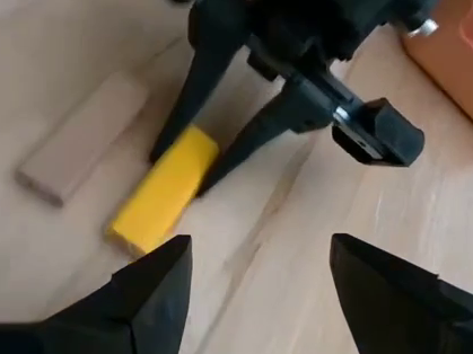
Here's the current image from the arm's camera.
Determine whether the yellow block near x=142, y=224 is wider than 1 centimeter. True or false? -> true
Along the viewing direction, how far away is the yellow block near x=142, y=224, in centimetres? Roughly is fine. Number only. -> 17
